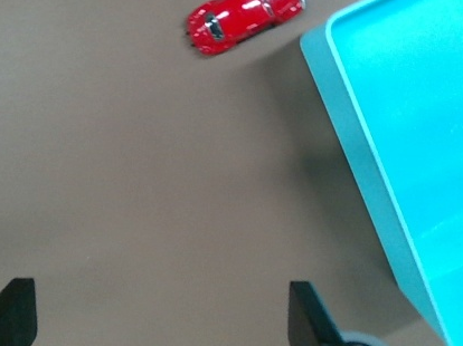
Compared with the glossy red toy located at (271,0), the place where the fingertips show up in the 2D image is lower.
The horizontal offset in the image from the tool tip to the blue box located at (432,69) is 249 millimeters to the right.
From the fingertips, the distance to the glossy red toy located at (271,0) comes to 296 millimeters.
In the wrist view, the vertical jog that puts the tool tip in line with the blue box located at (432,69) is 92 millimeters up.
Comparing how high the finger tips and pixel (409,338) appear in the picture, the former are higher.
